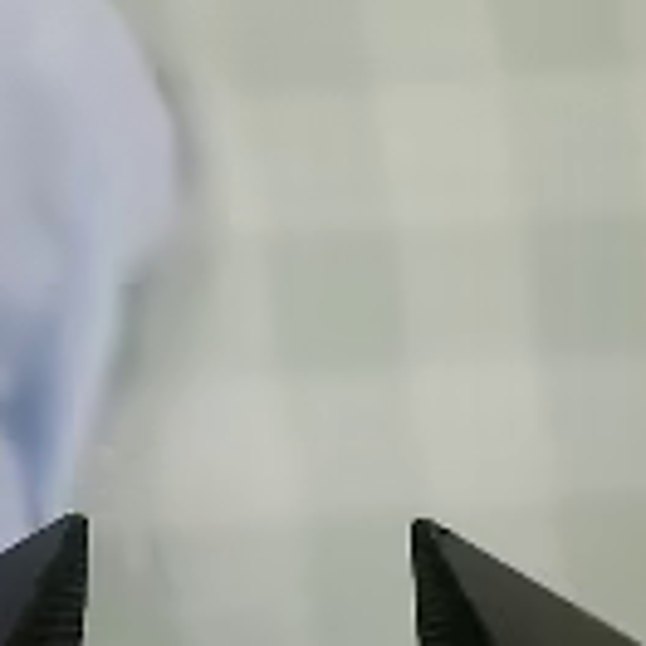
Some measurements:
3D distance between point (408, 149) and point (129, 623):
162 millimeters
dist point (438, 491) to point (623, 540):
59 millimeters
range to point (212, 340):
344 millimeters
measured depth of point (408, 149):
350 millimeters
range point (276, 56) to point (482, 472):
137 millimeters
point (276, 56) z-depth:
345 millimeters
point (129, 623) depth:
340 millimeters
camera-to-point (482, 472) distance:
352 millimeters
